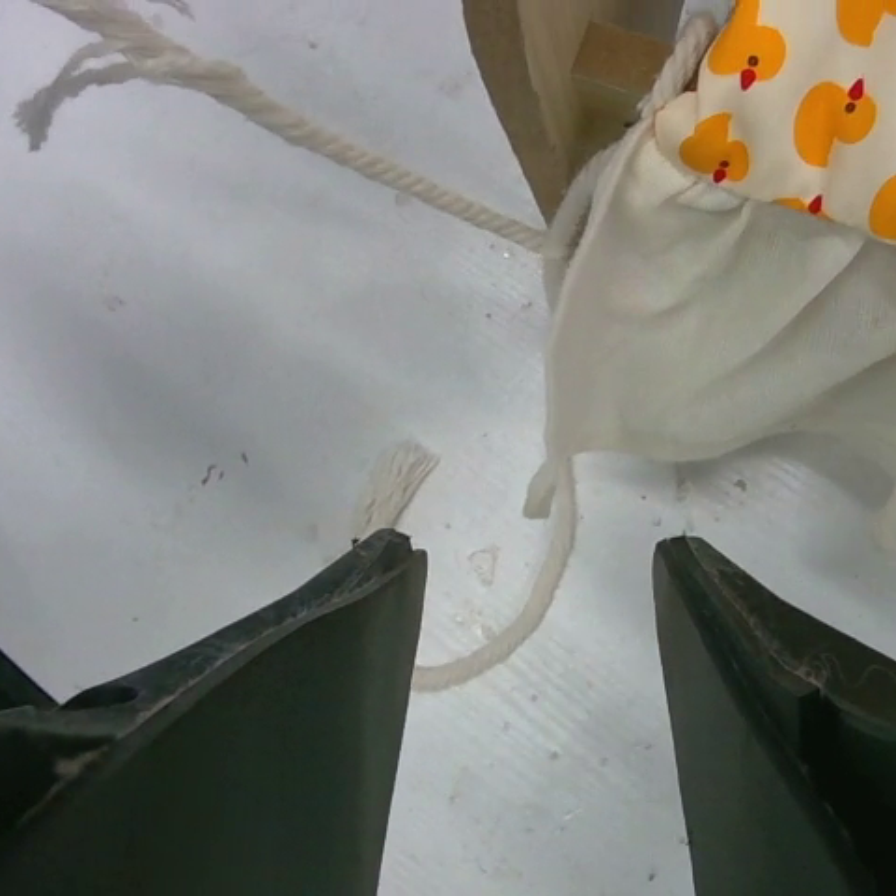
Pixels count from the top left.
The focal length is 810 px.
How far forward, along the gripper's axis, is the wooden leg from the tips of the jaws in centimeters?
8.5 centimeters

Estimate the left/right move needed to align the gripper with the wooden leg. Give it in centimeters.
right 0.7 centimeters

